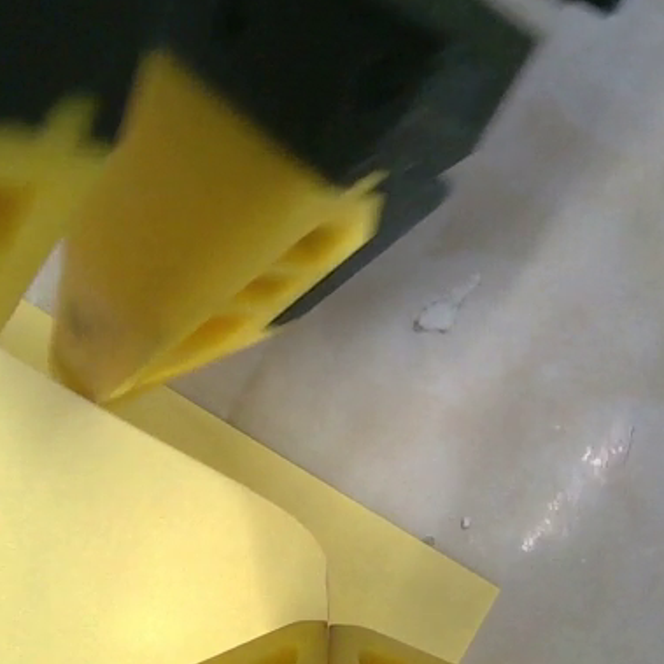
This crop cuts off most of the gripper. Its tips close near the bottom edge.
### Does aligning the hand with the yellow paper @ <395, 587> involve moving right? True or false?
true

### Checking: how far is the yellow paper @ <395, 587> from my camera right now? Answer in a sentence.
The yellow paper @ <395, 587> sits 132 millimeters from the camera.

